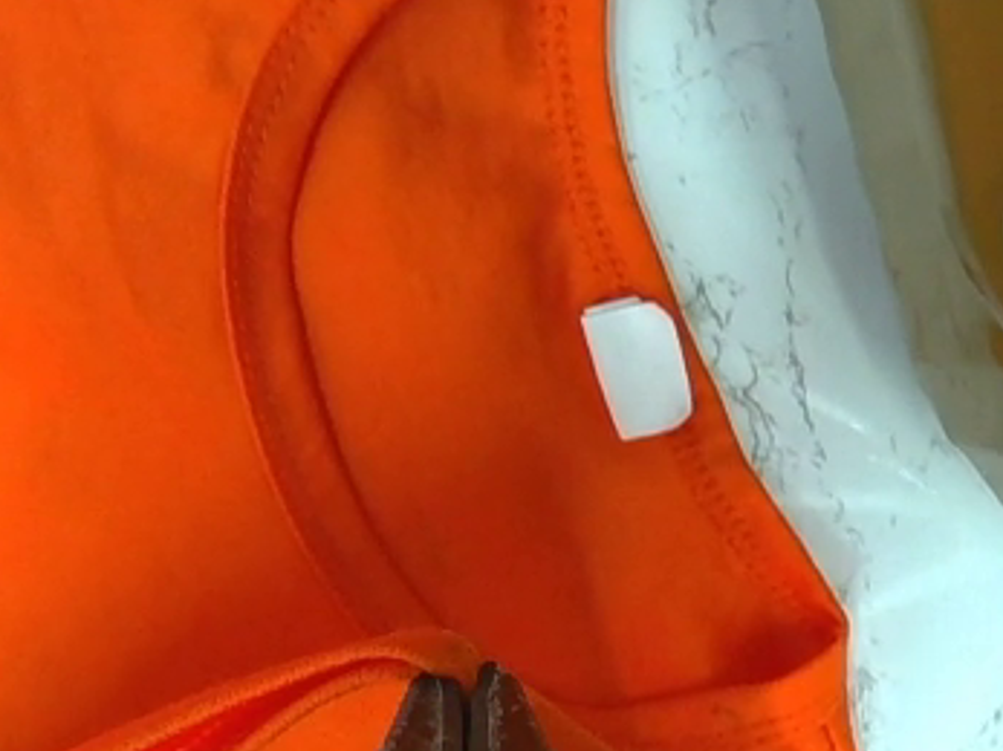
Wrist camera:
Based on the image, is the tag located at <634, 339> less than 0.027 meters across?
A. No
B. Yes
B
What should the robot do to move the orange cloth located at <93, 244> to where the tag located at <634, 339> is? Give the distances along the camera's left/right, up/down and forward/back.
A. left: 0.107 meters, down: 0.021 meters, back: 0.009 meters
B. right: 0.107 meters, down: 0.021 meters, back: 0.009 meters
C. right: 0.107 meters, up: 0.021 meters, back: 0.009 meters
D. left: 0.107 meters, up: 0.021 meters, back: 0.009 meters
B
